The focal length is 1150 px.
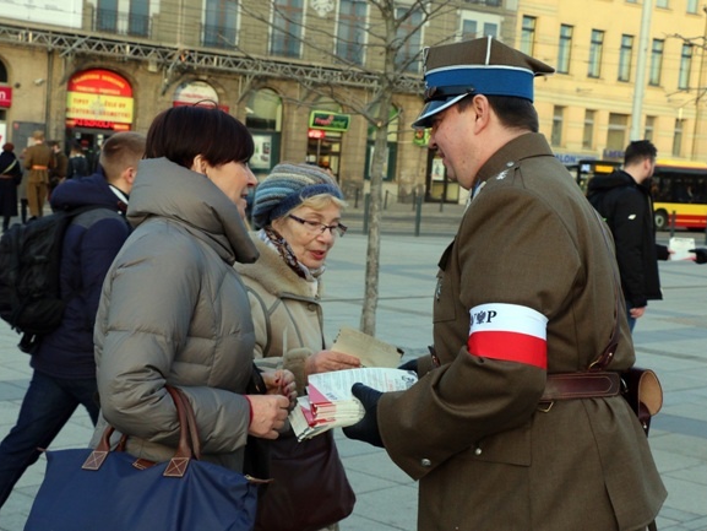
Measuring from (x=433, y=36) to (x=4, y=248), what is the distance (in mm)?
39445

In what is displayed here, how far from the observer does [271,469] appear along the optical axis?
11.4 feet

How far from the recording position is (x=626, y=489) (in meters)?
2.64

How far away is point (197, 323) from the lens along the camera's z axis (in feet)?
9.69

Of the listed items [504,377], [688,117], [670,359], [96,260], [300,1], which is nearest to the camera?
[504,377]

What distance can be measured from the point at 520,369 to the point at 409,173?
4601 centimetres

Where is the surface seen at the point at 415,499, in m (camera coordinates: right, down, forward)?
(0.32, 1.21, 5.95)

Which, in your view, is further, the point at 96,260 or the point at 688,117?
the point at 688,117

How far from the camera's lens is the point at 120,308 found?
2.83 metres

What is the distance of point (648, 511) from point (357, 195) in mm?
40617

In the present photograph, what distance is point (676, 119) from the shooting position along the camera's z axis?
57296mm

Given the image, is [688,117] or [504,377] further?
[688,117]

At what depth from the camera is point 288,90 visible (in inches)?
1757

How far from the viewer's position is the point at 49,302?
4622 mm

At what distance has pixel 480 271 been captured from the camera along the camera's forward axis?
253 centimetres

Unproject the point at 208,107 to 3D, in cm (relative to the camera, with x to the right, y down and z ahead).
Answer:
(-42, -46, 331)

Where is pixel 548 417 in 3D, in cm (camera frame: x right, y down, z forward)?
(44, 34, 259)

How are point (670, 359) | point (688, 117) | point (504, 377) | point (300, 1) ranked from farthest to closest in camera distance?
point (688, 117), point (300, 1), point (670, 359), point (504, 377)

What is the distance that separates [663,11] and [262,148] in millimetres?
21740

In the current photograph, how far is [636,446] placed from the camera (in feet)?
8.93

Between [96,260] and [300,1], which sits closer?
[96,260]

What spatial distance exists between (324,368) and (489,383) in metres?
1.23

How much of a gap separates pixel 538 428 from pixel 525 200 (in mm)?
514
